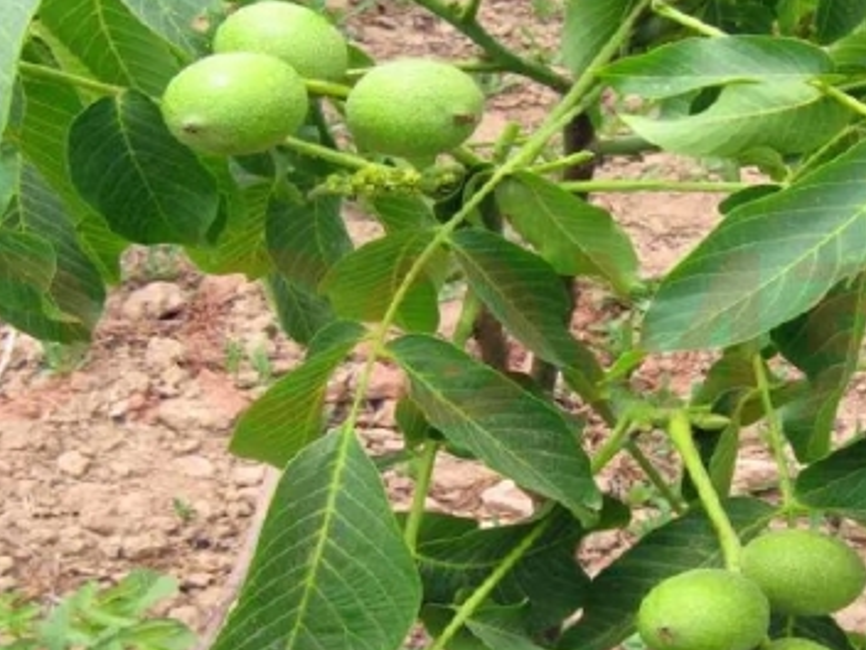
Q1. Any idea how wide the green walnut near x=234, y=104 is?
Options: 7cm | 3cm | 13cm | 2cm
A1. 3cm

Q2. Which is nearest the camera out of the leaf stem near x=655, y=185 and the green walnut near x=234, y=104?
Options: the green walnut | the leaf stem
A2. the green walnut

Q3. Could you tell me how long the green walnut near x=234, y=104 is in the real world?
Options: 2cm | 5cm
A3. 5cm

